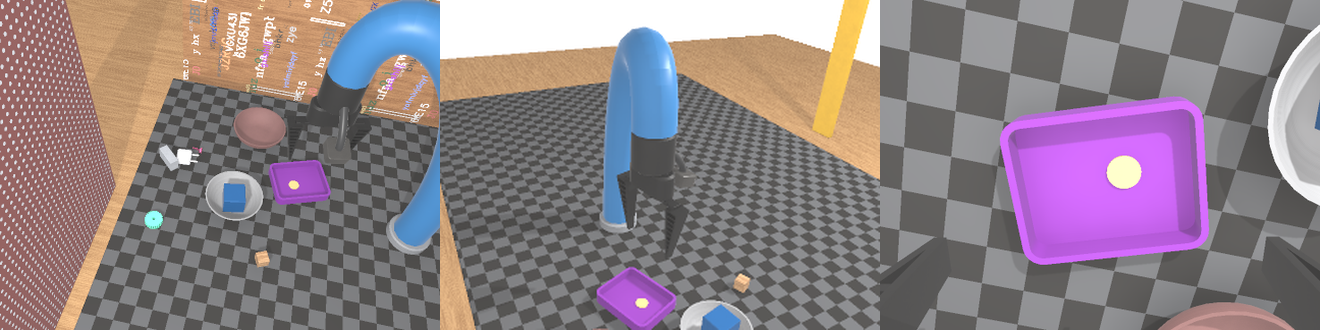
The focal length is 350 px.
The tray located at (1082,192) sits 24.9 cm from the camera.
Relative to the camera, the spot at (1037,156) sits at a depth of 24.1 cm.
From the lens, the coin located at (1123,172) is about 24.1 cm away.
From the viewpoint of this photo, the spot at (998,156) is 24.5 cm away.
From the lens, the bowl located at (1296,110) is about 22.6 cm away.
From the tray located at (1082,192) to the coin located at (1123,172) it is 3.3 cm.
